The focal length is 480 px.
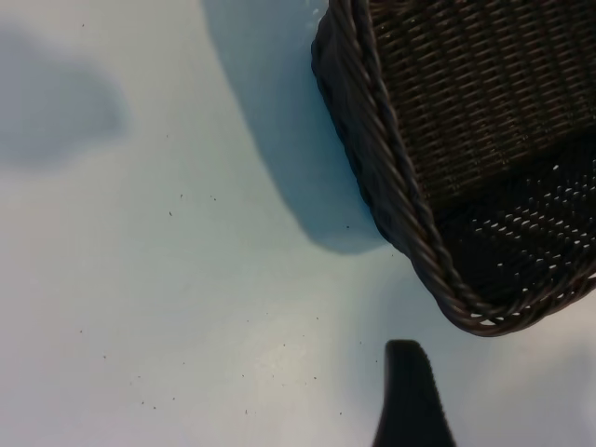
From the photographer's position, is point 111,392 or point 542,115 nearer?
point 111,392

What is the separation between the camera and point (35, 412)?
0.723 ft

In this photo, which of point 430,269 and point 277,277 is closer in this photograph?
point 430,269

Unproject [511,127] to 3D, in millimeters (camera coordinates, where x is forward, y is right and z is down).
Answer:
(301, 129, -52)

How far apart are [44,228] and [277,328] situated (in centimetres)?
12.4

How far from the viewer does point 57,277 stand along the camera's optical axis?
8.65 inches

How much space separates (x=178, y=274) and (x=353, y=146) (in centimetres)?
11.0

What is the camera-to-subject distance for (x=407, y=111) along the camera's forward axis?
277 mm

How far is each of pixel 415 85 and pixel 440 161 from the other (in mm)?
47

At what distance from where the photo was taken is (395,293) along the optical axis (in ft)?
0.951

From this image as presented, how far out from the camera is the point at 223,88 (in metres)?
0.243

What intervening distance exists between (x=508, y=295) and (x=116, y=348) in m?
0.185

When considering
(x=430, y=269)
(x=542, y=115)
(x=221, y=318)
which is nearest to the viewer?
(x=430, y=269)

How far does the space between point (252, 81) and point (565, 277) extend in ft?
0.587

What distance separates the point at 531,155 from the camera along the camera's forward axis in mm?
306

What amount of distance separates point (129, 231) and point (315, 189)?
98mm

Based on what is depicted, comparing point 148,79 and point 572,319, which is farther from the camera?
point 572,319

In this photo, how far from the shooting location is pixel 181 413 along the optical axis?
0.246 m

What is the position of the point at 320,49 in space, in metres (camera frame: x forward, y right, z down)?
(0.241, 0.008, -0.080)

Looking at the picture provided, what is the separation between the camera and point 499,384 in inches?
12.86

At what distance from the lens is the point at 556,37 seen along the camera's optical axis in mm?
307

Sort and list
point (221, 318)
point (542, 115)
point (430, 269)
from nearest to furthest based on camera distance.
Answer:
point (430, 269) → point (221, 318) → point (542, 115)

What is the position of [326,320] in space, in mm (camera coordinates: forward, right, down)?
(274, 13, 62)
